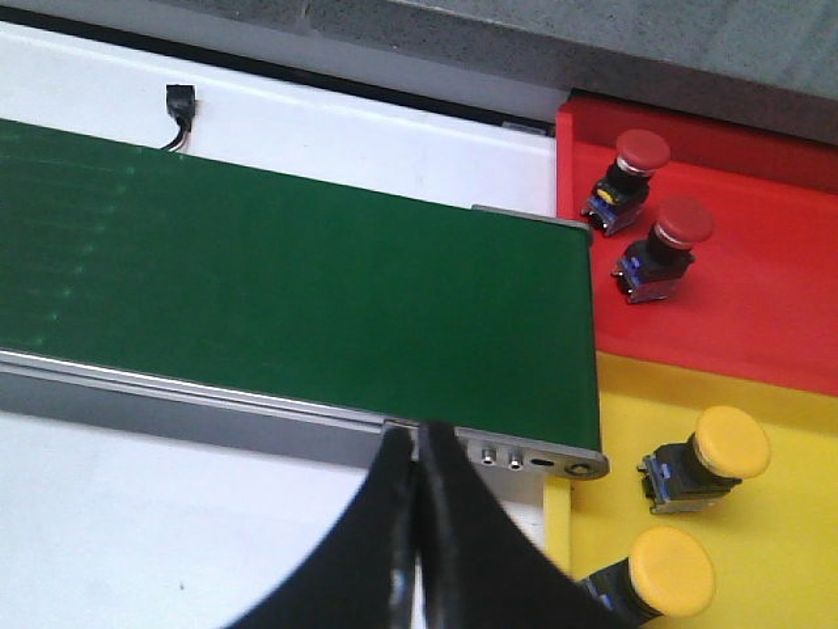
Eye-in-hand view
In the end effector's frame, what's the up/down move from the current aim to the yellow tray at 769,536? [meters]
0.188 meters down
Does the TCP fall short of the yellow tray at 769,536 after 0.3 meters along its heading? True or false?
false
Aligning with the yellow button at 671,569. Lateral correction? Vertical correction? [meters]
0.107 meters right / 0.138 meters down
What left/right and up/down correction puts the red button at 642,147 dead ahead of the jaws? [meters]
0.151 meters right / 0.012 meters up
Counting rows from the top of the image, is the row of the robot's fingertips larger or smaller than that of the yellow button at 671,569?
smaller
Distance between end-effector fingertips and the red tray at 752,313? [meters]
approx. 0.428 meters
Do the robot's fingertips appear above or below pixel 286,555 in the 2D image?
above
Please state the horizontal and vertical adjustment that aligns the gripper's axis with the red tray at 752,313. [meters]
0.238 meters right / 0.104 meters down
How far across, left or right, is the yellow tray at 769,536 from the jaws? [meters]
0.199 meters right
